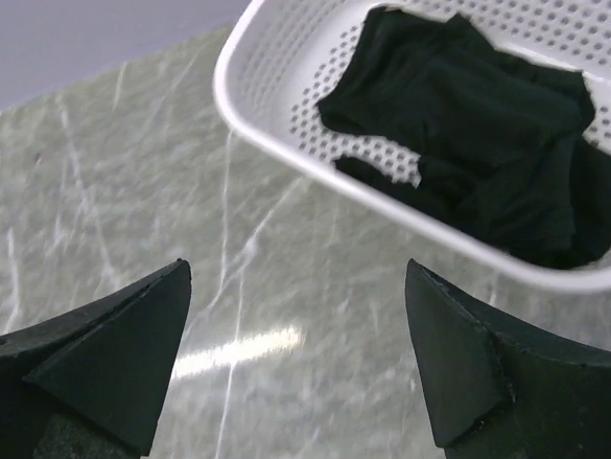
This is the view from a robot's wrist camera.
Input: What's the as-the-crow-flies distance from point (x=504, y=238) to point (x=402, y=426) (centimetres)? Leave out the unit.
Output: 16.7
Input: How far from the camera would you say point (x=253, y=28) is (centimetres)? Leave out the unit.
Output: 35.9
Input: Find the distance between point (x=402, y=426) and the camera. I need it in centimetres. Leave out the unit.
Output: 32.3
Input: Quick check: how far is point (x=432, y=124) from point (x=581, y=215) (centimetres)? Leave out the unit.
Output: 13.7
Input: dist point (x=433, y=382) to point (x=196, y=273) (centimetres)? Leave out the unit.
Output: 31.4
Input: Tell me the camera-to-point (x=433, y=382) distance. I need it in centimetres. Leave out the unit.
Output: 11.5
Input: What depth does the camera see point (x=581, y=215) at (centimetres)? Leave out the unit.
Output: 27.7
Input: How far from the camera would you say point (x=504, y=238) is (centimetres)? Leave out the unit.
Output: 26.8
